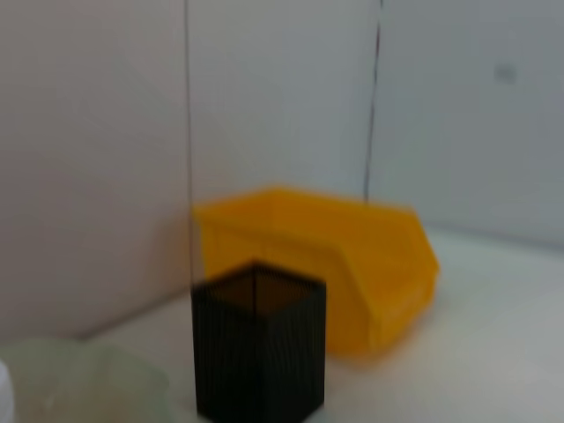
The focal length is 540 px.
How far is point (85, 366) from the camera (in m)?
0.40
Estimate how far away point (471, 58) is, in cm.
76.9
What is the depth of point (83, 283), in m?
0.52
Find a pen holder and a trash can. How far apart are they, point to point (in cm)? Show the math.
Pen holder: pixel (259, 347), depth: about 35.2 cm
Trash can: pixel (326, 256), depth: about 45.6 cm
Offset in the image plane: about 7.5 cm
Depth offset = 45.6 - 35.2 = 10.4 cm
Distance = sqrt(offset in the image plane^2 + depth offset^2) = sqrt(7.5^2 + 10.4^2) = 12.8 cm
